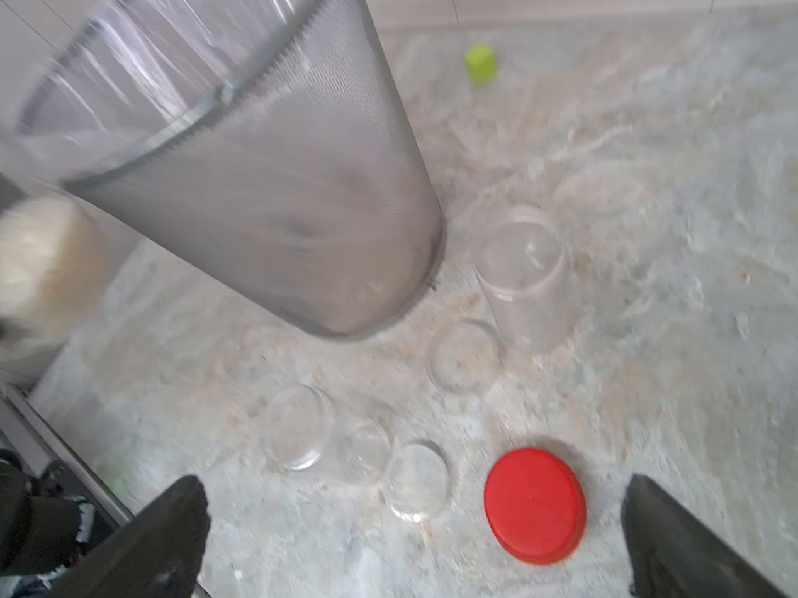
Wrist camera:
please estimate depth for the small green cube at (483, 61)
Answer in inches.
around 21.3 in
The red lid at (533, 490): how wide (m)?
around 0.068 m
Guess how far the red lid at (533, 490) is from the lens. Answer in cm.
around 30.1 cm
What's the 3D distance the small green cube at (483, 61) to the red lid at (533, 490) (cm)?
around 45.4 cm
